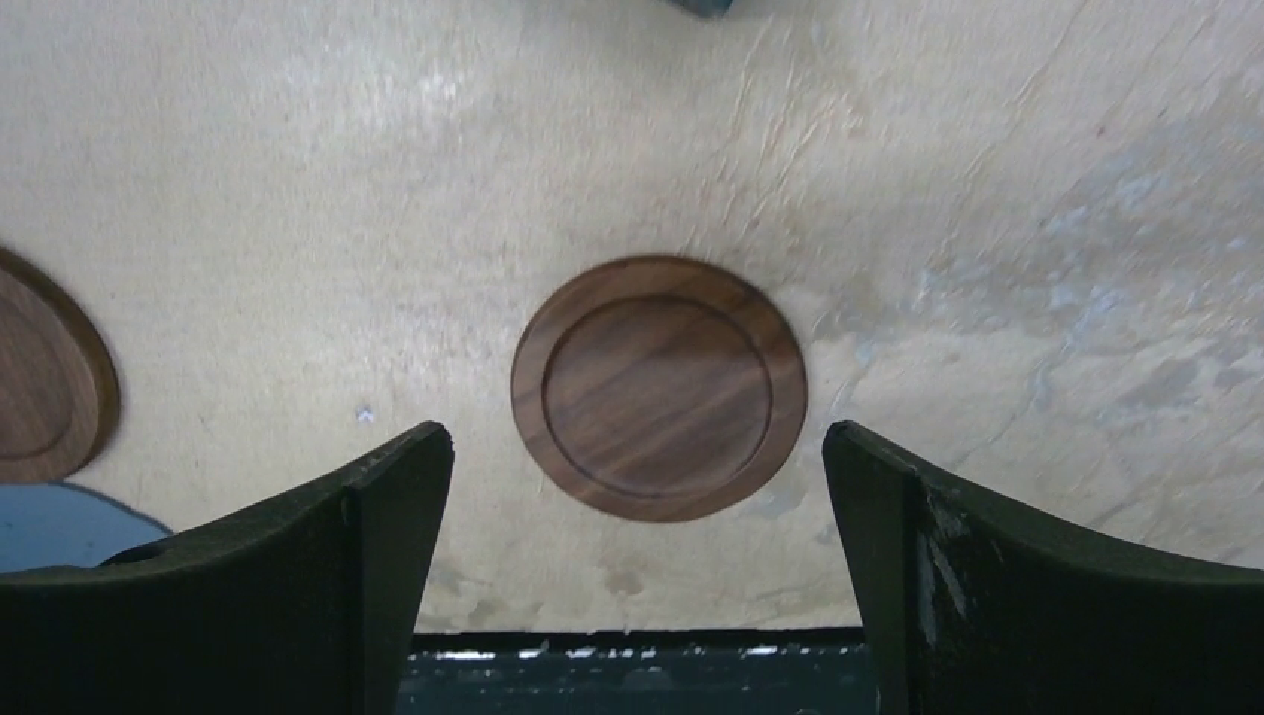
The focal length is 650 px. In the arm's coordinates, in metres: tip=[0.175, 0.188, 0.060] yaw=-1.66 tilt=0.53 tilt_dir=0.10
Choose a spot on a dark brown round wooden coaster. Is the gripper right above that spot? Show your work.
Dark brown round wooden coaster: at (661, 376)
Where the gripper would land: (655, 361)
Offset right in the picture ~ 0.002 m
Offset up in the picture ~ -0.006 m
Picture right, in the arm's axes = (cos(yaw), sin(yaw)) = (cos(-1.66), sin(-1.66)) = (-0.089, -0.996)
Picture up, in the arm's axes = (-sin(yaw), cos(yaw)) = (0.996, -0.089)
Move = offset right * picture right + offset up * picture up = 0.002 * (-0.089, -0.996) + (-0.006) * (0.996, -0.089) = (-0.006, -0.001) m
Goal = tip + move = (0.175, 0.188) + (-0.006, -0.001) = (0.169, 0.187) m
Length of the move = sqrt((-0.006)**2 + (-0.001)**2) = 0.006 m
Lined up (within 0.02 m)? 0.006 < 0.02, so yes
